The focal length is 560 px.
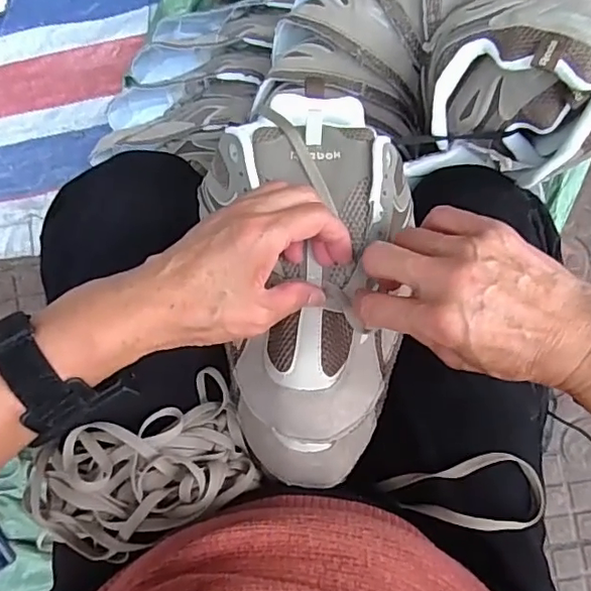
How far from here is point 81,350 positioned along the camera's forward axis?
0.924 feet

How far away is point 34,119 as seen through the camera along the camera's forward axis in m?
0.781

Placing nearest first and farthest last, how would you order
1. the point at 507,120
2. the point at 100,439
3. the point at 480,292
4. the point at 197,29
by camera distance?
the point at 480,292 < the point at 100,439 < the point at 507,120 < the point at 197,29

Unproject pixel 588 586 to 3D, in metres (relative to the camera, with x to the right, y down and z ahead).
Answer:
(0.392, 0.389, 0.752)

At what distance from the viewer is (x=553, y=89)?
15.96 inches

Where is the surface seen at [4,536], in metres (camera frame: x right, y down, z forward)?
(-0.398, 0.329, 0.769)

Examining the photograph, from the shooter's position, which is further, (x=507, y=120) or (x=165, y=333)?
(x=507, y=120)

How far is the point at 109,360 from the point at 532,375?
8.81 inches

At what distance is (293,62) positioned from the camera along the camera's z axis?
51.5 centimetres

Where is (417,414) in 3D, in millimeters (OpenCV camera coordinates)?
(90, 88, 418)

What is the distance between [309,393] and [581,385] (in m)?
0.150

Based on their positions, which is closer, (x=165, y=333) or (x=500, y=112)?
(x=165, y=333)

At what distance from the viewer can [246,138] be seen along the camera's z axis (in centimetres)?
37.1

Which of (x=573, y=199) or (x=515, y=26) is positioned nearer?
(x=515, y=26)

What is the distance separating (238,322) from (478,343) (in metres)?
0.129

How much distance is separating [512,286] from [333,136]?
0.160 metres

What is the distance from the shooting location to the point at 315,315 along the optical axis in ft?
1.198

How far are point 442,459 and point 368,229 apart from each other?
0.573 feet

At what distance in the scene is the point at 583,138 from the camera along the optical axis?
0.394 m

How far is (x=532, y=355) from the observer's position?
0.967ft

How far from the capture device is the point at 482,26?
0.392 meters

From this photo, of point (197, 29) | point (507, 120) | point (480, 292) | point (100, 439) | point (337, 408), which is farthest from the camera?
point (197, 29)

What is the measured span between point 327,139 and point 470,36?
12.9cm
